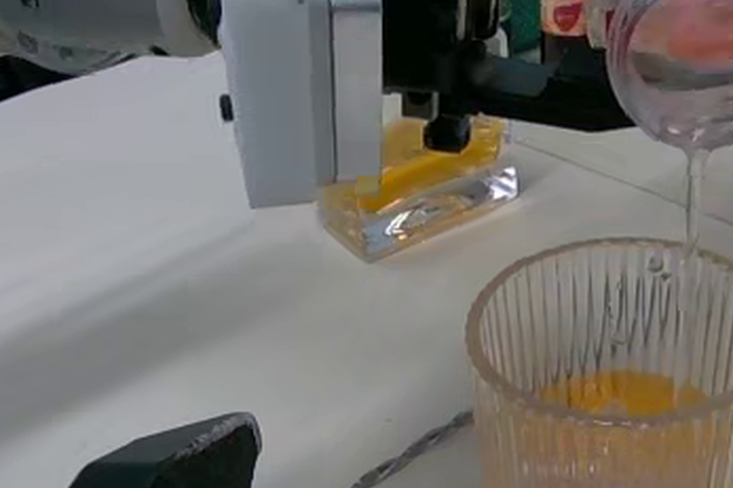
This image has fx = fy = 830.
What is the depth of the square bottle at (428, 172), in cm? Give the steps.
Real size ≈ 9.6 cm
Edge pixels: (321, 220), (505, 138)
Size in pixels = √((505 − 321)² + (220 − 138)²) = 201 px
Distance = focal length × real size / size in pixels = 830 × 9.6 / 201 = 39.6 cm
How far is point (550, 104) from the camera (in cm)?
22.5
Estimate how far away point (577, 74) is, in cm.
22.1
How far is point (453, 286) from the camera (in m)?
0.363
